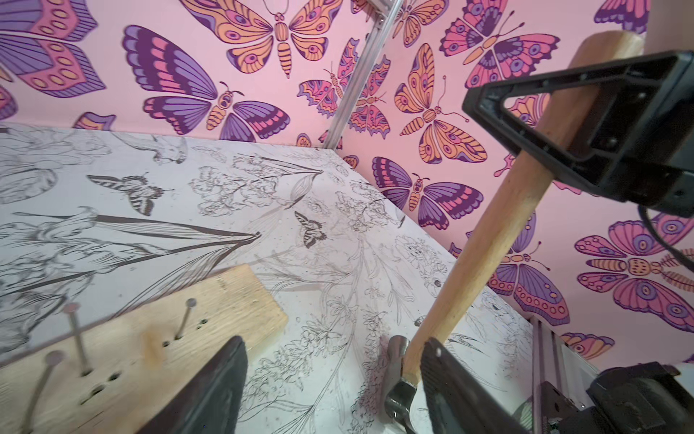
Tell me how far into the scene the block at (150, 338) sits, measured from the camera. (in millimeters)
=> 186
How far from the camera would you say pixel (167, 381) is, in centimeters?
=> 17.2
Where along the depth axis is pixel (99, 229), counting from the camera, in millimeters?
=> 273
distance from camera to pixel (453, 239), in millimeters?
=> 676
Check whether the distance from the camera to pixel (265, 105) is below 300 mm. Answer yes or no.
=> No
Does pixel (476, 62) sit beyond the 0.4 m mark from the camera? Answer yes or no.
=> Yes
